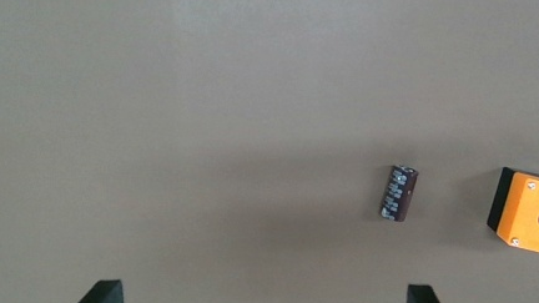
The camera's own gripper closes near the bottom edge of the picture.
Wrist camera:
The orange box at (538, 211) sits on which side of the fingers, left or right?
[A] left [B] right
B
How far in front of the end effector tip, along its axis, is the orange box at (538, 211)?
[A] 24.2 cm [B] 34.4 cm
B
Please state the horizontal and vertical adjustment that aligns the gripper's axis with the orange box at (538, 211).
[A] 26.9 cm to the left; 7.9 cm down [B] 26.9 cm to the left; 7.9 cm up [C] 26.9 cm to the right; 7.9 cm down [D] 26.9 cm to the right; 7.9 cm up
C
